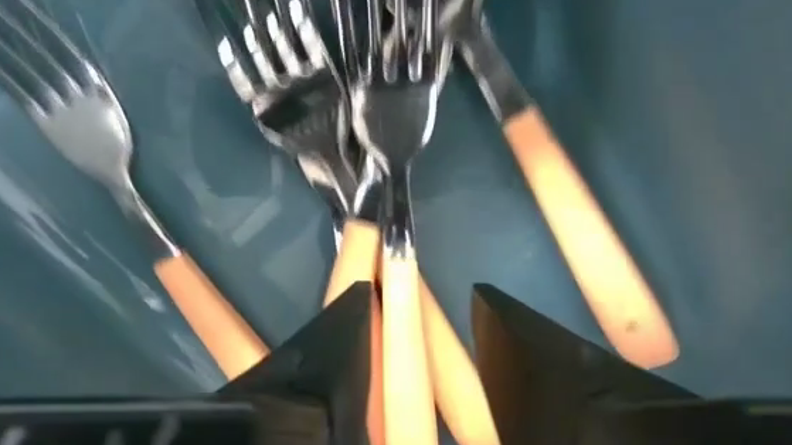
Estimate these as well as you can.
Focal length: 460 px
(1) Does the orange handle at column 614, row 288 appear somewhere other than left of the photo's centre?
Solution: Yes
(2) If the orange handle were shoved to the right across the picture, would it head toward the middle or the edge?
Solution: The edge
